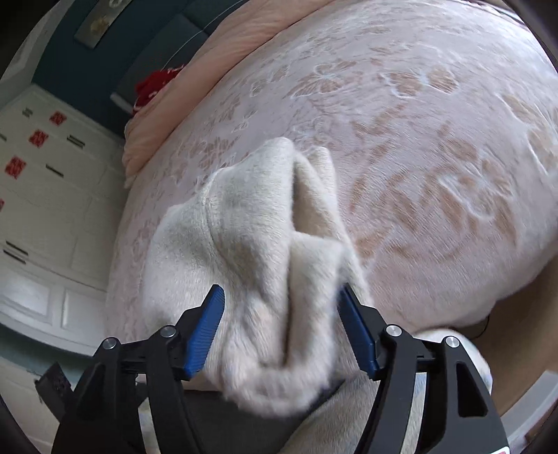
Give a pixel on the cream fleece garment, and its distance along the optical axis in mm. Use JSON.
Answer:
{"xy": [265, 279], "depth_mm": 131}

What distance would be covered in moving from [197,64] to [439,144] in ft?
3.50

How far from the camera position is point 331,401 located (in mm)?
129

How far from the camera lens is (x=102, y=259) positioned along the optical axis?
1.11 m

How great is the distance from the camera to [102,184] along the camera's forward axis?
132.6 cm

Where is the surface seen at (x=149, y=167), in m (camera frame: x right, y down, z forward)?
(-0.617, -0.316, 0.847)

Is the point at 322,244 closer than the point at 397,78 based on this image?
Yes

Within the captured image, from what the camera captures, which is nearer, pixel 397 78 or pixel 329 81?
pixel 397 78

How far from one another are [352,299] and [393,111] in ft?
0.69

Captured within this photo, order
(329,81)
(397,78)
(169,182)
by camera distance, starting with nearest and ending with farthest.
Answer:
1. (397,78)
2. (329,81)
3. (169,182)

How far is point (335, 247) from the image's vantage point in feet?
0.43

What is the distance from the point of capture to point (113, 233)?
1285mm

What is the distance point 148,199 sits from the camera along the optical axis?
62.1 centimetres

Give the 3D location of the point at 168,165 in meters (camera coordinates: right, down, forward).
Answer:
(-0.368, -0.231, 0.621)

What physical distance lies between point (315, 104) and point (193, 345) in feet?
1.05

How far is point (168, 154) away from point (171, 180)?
0.25m

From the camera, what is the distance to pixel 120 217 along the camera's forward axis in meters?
1.40

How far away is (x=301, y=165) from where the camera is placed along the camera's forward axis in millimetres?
176
